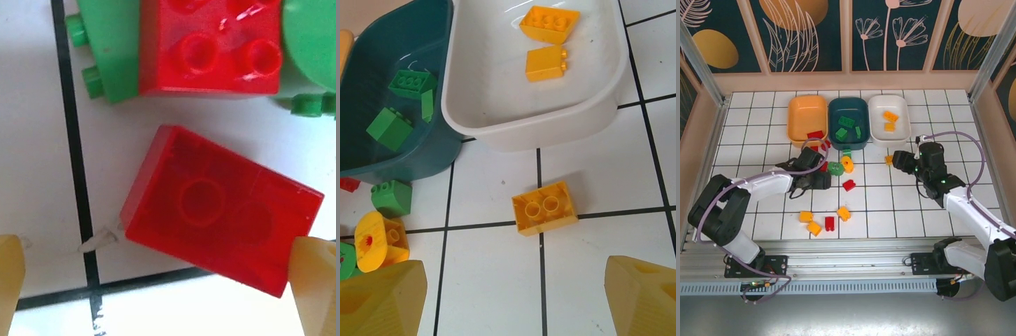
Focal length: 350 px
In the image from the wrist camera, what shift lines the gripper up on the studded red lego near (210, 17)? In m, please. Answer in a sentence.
Aiming the tool tip at the studded red lego near (210, 17) without moving forward requires 0.012 metres right and 0.059 metres up.
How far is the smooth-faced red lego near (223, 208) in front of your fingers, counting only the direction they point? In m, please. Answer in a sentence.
Along where the gripper points, the separation between its tips and the smooth-faced red lego near (223, 208) is 0.006 metres.
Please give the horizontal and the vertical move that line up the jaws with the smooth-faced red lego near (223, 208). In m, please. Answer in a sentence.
For a straight-on approach to the smooth-faced red lego near (223, 208), shift the end effector 0.018 metres right and 0.011 metres up.
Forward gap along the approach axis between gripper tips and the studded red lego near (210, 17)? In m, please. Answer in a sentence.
For the fingertips to be even with the studded red lego near (210, 17), the arm must advance 0.014 metres.
